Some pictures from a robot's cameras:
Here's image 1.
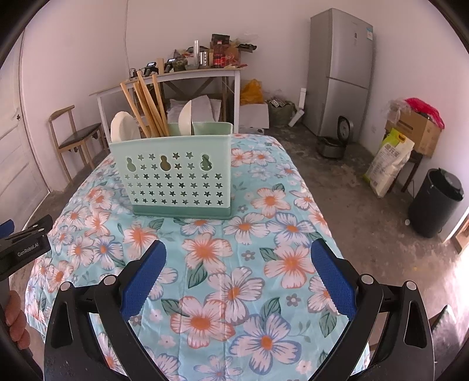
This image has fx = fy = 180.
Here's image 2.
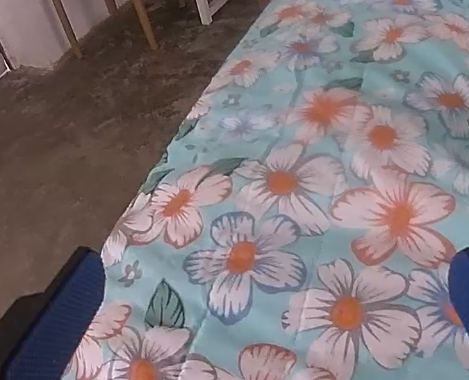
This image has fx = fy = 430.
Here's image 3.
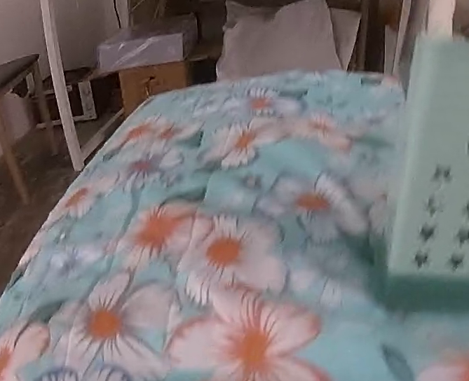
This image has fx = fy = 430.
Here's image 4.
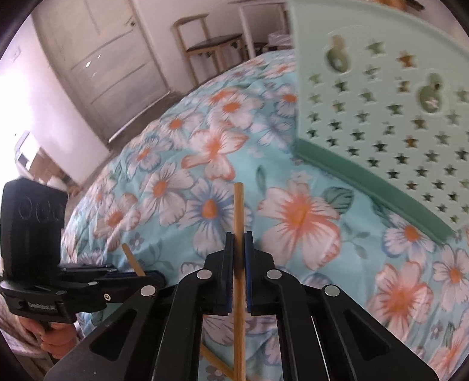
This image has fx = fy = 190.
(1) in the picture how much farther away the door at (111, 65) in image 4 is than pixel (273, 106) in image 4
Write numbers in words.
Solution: Eight hundred thirty-five millimetres.
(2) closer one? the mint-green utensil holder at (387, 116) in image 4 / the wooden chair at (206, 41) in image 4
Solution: The mint-green utensil holder.
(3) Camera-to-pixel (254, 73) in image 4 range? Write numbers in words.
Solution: Two hundred sixty-six millimetres.
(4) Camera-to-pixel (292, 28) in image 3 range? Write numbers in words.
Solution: One thousand five hundred thirty millimetres.
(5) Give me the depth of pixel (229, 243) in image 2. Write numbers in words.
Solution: Two hundred forty-eight millimetres.
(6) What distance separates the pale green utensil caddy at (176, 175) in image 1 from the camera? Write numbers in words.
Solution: Two hundred forty-four millimetres.
